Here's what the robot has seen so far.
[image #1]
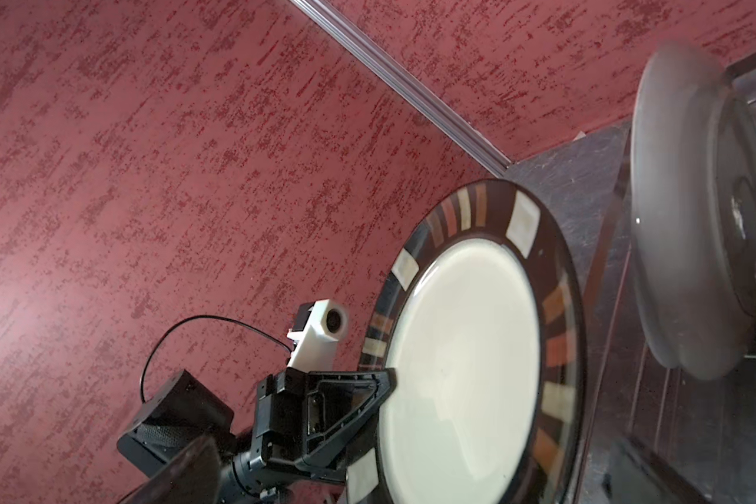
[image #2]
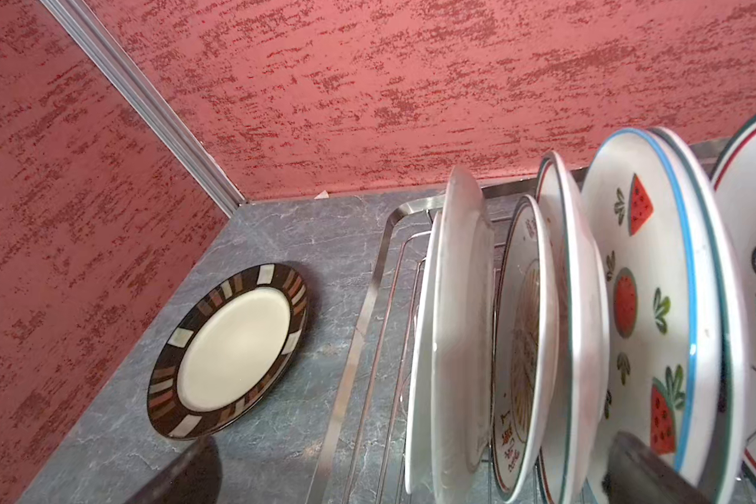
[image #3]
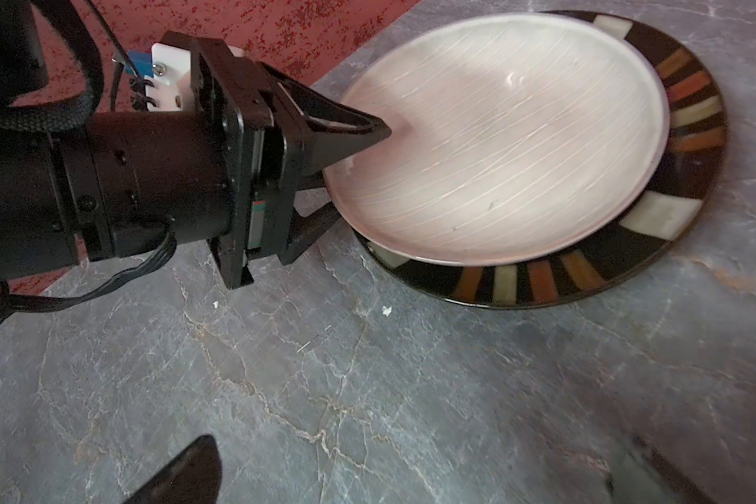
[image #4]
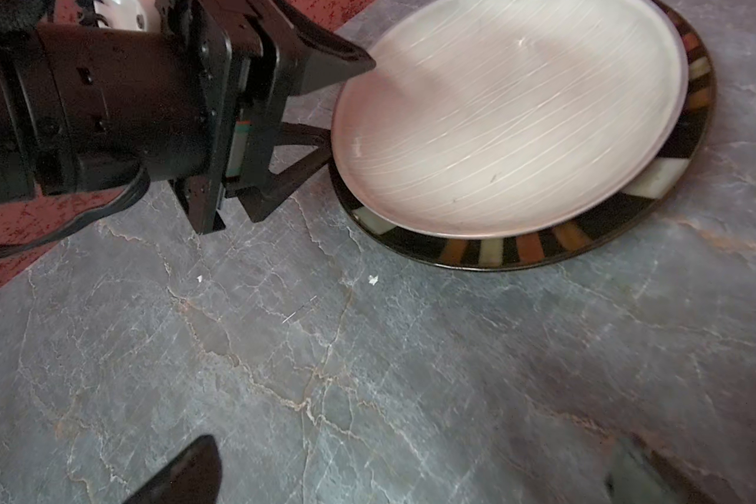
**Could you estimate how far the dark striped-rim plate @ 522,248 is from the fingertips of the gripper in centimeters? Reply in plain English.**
12.0 centimeters from the fingertips.

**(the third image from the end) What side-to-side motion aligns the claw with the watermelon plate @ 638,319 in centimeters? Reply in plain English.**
I'd say 13.1 centimeters right.

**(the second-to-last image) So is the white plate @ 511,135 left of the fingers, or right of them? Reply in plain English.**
Right, that's it.

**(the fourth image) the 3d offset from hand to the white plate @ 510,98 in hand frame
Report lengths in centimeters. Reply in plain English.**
Shift 6.8 centimeters right, 4.6 centimeters up and 19.8 centimeters forward.

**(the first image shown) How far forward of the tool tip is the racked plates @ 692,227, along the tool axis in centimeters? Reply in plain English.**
That'd be 11.7 centimeters.

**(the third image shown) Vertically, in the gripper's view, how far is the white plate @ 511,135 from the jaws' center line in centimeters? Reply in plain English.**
Approximately 2.5 centimeters up.

